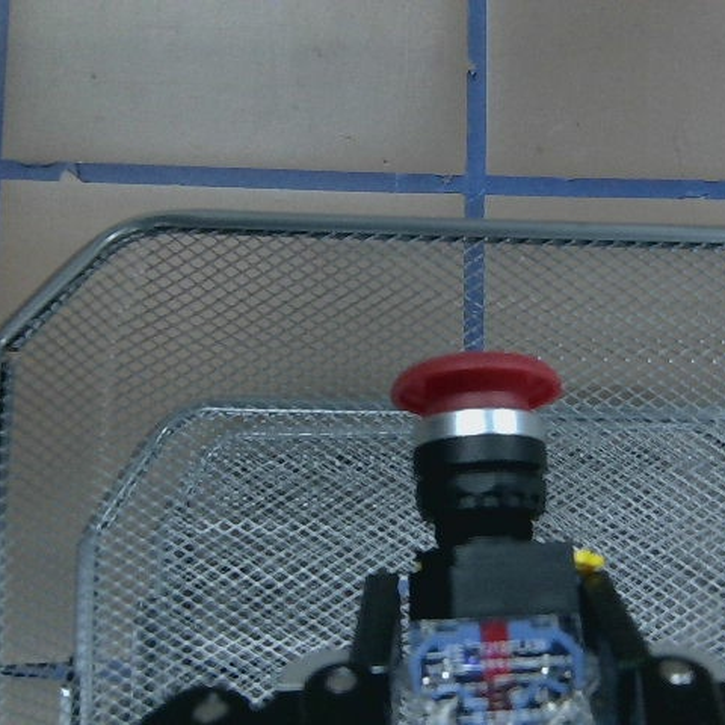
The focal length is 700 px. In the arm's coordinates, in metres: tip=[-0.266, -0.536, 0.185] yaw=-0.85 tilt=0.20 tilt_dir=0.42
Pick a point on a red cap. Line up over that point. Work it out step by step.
Red cap: pixel (459, 381)
Where the gripper would land: (488, 620)
Offset right in the image ≈ -0.006 m
Offset up in the image ≈ 0.054 m
Image right, in the arm's axes = (cos(yaw), sin(yaw)) = (cos(-0.85), sin(-0.85)) = (0.660, -0.751)
Image up, in the arm's axes = (-sin(yaw), cos(yaw)) = (0.751, 0.660)
Move = offset right × image right + offset up × image up = -0.006 × (0.660, -0.751) + 0.054 × (0.751, 0.660) = (0.037, 0.040) m
Goal = tip + move = (-0.266, -0.536) + (0.037, 0.040) = (-0.229, -0.496) m
Distance to move = √(0.037² + 0.040²) = 0.054 m
Already lined up (within 0.02 m)? 0.054 ≥ 0.02, so no
